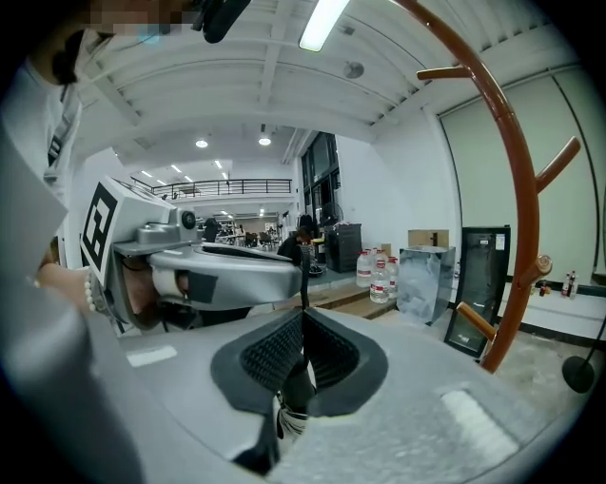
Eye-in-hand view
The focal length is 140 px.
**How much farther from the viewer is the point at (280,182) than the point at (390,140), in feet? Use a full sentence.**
The camera's distance to the point at (280,182) is greater than its distance to the point at (390,140) by 17.7 feet.

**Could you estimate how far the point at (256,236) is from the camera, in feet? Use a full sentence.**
From the viewpoint of this photo, the point at (256,236) is 22.9 feet away.

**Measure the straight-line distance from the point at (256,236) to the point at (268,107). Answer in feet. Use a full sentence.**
The segment joining the point at (256,236) and the point at (268,107) has a length of 19.9 feet.

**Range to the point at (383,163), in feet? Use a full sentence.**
As far as I can tell, the point at (383,163) is 6.7 feet from the camera.

